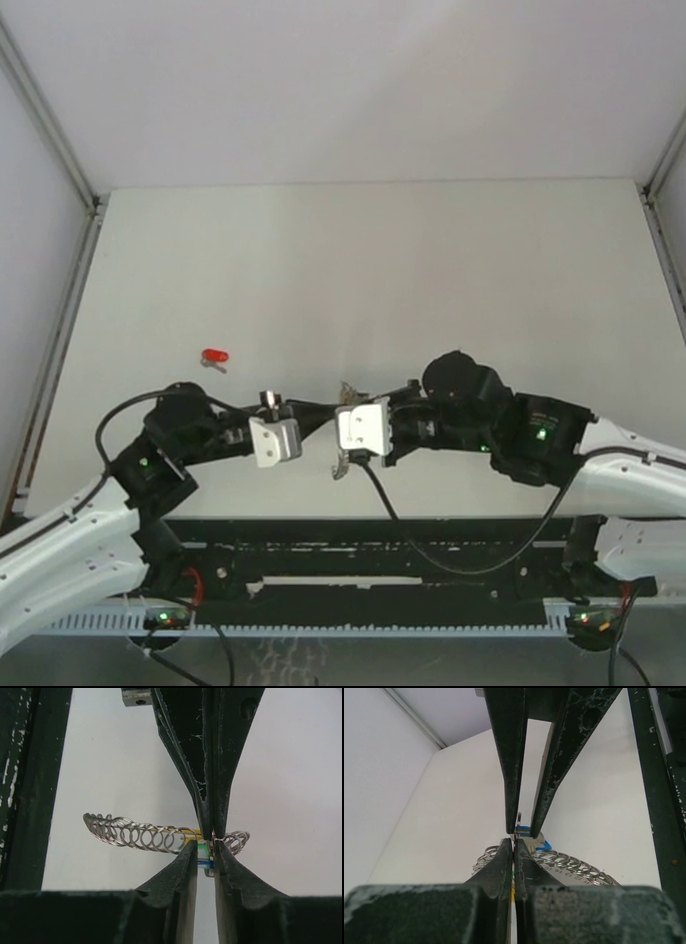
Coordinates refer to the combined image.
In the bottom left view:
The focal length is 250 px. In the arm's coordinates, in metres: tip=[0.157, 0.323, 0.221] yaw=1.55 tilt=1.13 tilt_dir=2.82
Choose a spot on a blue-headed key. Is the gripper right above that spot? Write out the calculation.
Blue-headed key: at (204, 854)
Spot straight below the gripper: (203, 845)
Error right in the image ≈ 0.002 m
Error up in the image ≈ -0.005 m
Image right, in the arm's axes = (cos(yaw), sin(yaw)) = (cos(1.55), sin(1.55)) = (0.021, 1.000)
Image up, in the arm's axes = (-sin(yaw), cos(yaw)) = (-1.000, 0.021)
Move = error right × image right + error up × image up = 0.002 × (0.021, 1.000) + (-0.005) × (-1.000, 0.021) = (0.005, 0.002) m
Goal = tip + move = (0.157, 0.323) + (0.005, 0.002) = (0.162, 0.325) m
Distance to move = √(0.005² + 0.002²) = 0.005 m
Lined up (within 0.02 m)? 0.005 < 0.02, so yes
